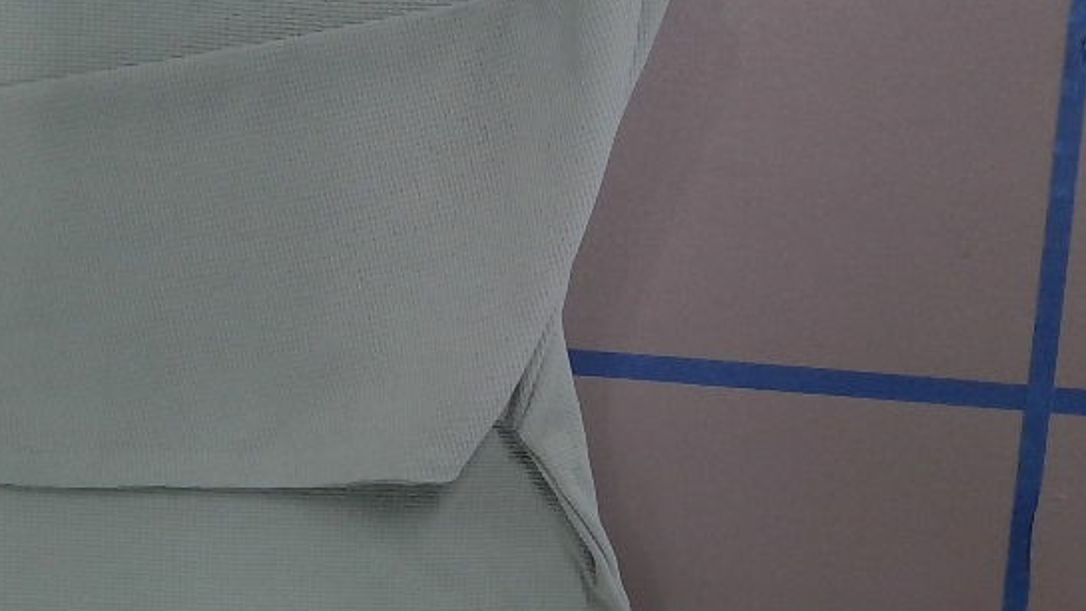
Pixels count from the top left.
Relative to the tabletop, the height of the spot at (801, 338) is 0.0 cm.
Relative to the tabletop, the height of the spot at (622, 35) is 1.9 cm.
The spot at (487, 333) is 1.6 cm above the tabletop.
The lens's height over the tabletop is 34.7 cm.
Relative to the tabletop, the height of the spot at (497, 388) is 2.3 cm.
